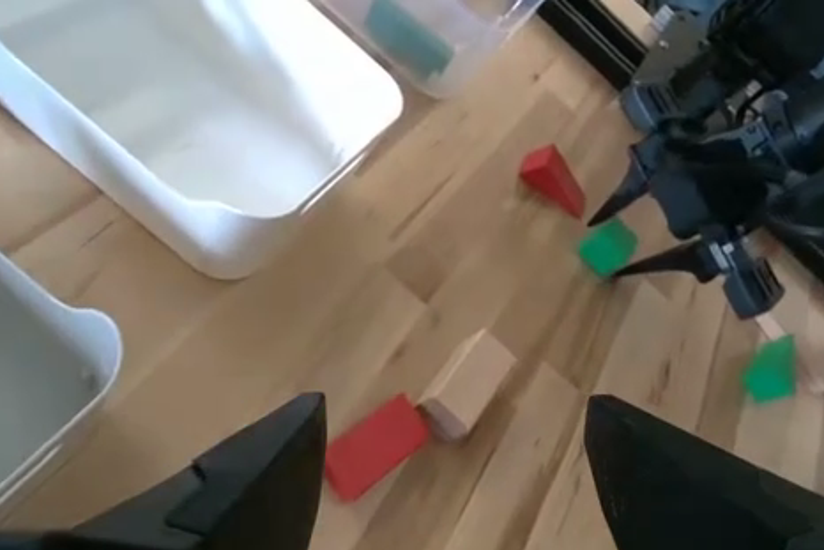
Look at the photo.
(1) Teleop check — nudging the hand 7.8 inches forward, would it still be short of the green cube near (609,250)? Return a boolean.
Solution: True
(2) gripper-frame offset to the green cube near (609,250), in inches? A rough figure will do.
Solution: right by 6 / down by 2 / forward by 14
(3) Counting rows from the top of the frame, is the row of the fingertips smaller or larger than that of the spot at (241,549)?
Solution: Smaller
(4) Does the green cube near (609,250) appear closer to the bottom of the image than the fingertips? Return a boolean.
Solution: False
